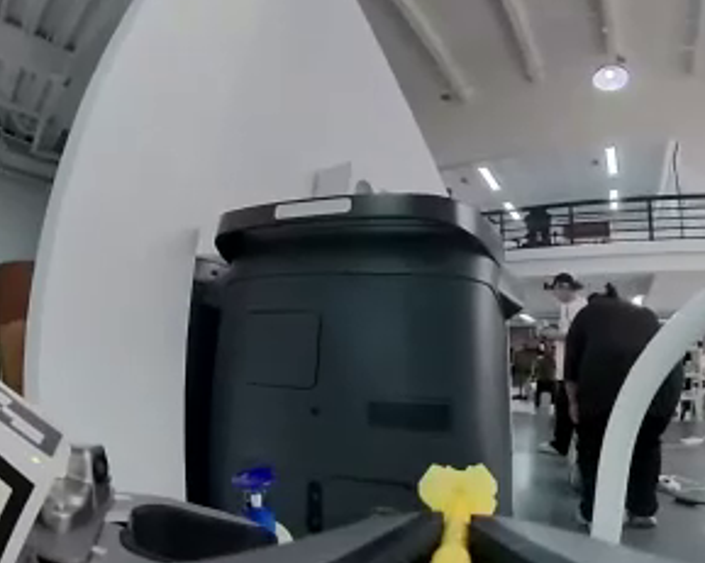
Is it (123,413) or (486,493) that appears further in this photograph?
(123,413)

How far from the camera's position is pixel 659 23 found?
3289 millimetres

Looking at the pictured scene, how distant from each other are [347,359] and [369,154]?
2263 millimetres

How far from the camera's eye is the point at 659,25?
3325 millimetres

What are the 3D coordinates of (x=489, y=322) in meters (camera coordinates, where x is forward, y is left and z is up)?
(0.538, -0.209, -0.062)

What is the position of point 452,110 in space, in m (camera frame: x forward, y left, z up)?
(5.972, -1.574, 2.975)

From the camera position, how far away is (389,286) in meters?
0.56

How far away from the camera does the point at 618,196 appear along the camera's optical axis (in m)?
4.90

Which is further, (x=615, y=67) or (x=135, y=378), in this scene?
(x=615, y=67)

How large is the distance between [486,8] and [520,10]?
0.48 metres

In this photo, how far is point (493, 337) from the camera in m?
0.54

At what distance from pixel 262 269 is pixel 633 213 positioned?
5.86 m

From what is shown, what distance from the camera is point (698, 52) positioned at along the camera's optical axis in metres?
3.25

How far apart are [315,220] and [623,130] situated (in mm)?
5891

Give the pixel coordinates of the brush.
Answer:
(447, 552)

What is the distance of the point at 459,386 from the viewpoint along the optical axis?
1.627ft

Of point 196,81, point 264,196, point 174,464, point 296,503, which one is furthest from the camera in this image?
point 264,196

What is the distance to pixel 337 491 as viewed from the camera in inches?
20.03
